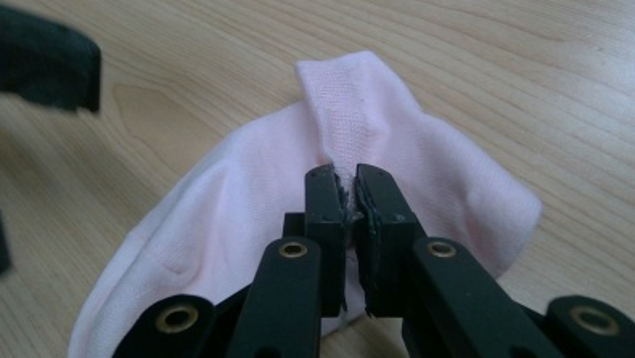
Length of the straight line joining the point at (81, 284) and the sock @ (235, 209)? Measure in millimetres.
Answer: 64 millimetres
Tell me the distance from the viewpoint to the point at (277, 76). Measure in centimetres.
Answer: 15.0 centimetres
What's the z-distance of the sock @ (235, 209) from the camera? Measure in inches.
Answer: 3.7 inches
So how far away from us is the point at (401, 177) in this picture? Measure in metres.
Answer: 0.097 metres
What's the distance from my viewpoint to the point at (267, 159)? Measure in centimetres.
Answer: 10.4 centimetres
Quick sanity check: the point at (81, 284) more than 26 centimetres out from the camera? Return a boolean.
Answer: false
